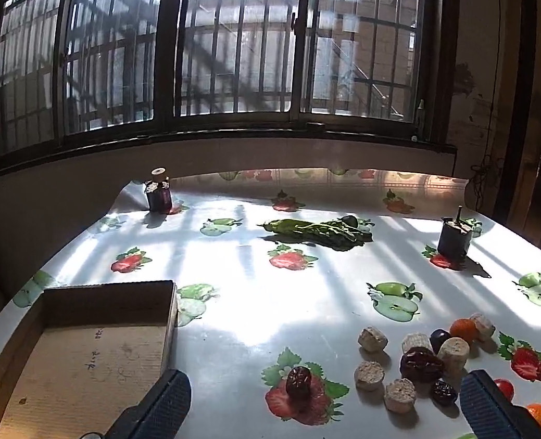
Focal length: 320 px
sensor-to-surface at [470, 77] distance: 1.2 meters
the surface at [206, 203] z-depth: 0.7 meters
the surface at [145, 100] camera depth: 1.4 meters
